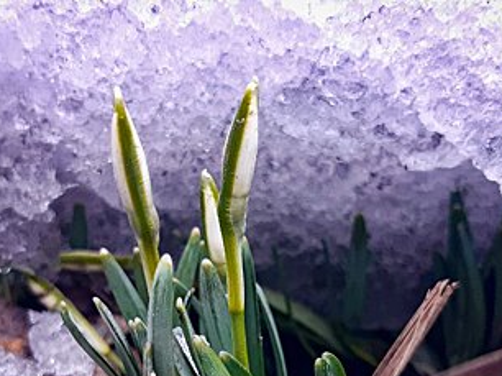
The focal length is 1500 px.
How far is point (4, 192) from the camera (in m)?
0.325
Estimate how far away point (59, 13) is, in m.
0.308
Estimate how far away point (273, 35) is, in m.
0.305
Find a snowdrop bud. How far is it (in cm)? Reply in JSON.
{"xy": [240, 160], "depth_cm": 24.0}
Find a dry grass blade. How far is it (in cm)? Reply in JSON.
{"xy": [404, 350], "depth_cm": 29.0}
